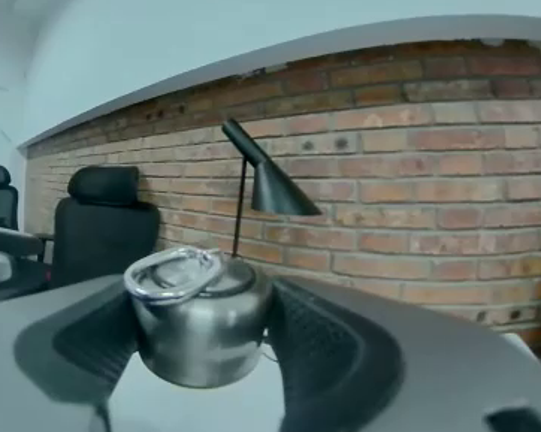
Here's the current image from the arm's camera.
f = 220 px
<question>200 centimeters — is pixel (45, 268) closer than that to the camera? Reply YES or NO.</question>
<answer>YES.</answer>
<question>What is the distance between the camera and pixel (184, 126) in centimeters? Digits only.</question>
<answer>71.6</answer>
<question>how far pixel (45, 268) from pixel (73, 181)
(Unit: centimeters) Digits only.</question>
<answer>87.2</answer>
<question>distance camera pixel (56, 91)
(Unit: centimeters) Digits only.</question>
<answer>90.5</answer>
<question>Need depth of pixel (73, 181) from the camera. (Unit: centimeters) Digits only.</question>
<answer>70.6</answer>
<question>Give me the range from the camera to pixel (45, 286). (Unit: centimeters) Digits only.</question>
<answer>89.5</answer>
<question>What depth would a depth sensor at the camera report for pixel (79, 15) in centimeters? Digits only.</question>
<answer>79.8</answer>
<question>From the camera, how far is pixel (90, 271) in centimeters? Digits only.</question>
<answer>71.7</answer>
